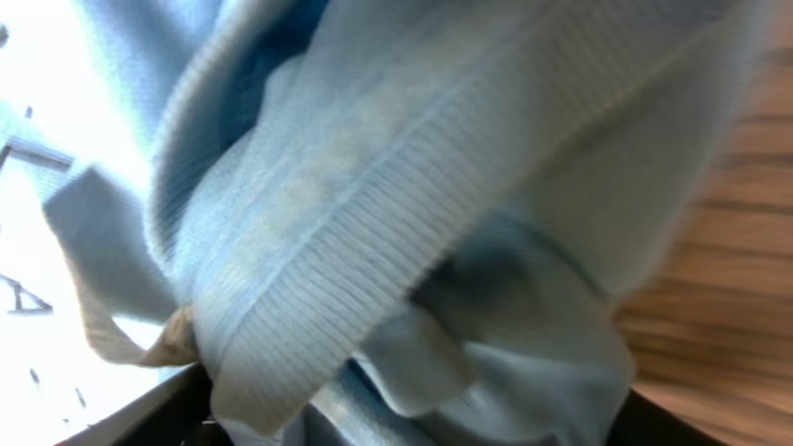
<question>Is the cloth seen at column 411, row 223 less than 10 centimetres from the gripper's fingertips? (yes/no)</question>
<answer>Yes</answer>
